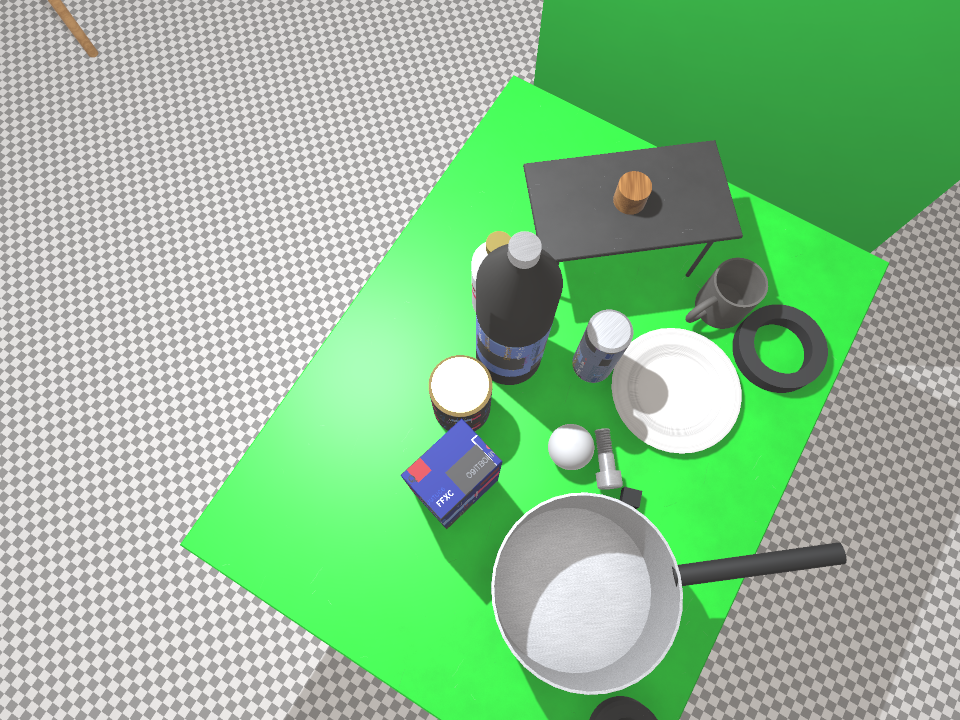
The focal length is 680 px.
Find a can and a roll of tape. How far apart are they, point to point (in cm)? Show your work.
Can: at (602, 345), depth: about 77.6 cm
Roll of tape: at (800, 329), depth: about 90.7 cm
Offset across the image: about 28.7 cm
Depth offset = 90.7 - 77.6 = 13.1 cm
Total distance = sqrt(offset across the image^2 + depth offset^2) = sqrt(28.7^2 + 13.1^2) = 31.5 cm
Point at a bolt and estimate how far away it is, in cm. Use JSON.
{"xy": [606, 462], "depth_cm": 84.5}
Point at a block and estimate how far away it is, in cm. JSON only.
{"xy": [631, 496], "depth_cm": 83.9}
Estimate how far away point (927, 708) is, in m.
1.44
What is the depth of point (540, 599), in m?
0.82
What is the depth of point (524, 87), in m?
1.04
